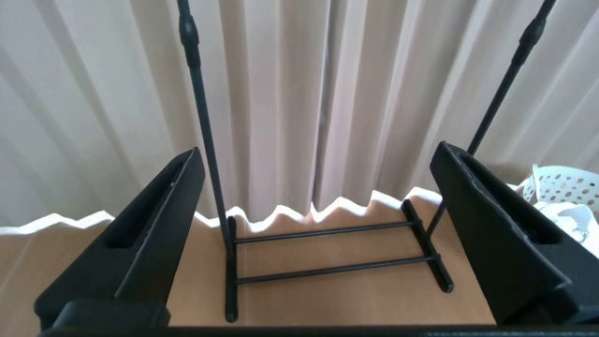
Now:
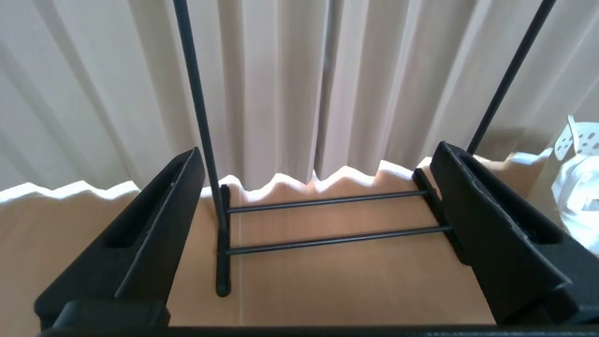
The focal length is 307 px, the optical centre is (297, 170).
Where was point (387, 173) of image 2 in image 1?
[378, 204]
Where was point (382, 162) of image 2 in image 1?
[374, 192]
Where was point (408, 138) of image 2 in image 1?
[397, 174]
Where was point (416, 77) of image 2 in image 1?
[403, 125]
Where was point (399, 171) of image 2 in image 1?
[389, 202]
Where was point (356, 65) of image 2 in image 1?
[348, 119]
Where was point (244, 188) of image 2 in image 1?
[249, 220]
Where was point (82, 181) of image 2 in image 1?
[103, 215]
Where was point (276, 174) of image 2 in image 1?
[278, 206]
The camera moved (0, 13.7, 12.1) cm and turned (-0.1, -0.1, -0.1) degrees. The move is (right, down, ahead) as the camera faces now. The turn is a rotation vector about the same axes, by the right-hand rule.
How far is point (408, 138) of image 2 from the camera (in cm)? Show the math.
Same point in image 1: (397, 174)
Lens distortion: small
Without the rotation = (397, 174) rotated by (0.1, 0.1, 0.1) degrees = (398, 174)
Shift in y = 174 - 138 = 36 px
Pixels from centre = 174 - 170 = 4 px
Depth = (focal length × move down - pixels from centre × move ahead) / shift = (307 × 13.7 - 4 × 12.1) / 36 = (4205.9 - 48.4) / 36 = 4157.5 / 36 = 115.5 cm
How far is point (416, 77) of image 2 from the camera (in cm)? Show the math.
Same point in image 1: (403, 125)
Lens distortion: small
Without the rotation = (403, 125) rotated by (0.1, 0.1, 0.1) degrees = (404, 125)
Shift in y = 125 - 77 = 48 px
Pixels from centre = 125 - 170 = -45 px
Depth = (focal length × move down - pixels from centre × move ahead) / shift = (307 × 13.7 - (-45) × 12.1) / 48 = (4205.9 - (-544.5)) / 48 = 4750.4 / 48 = 99.0 cm
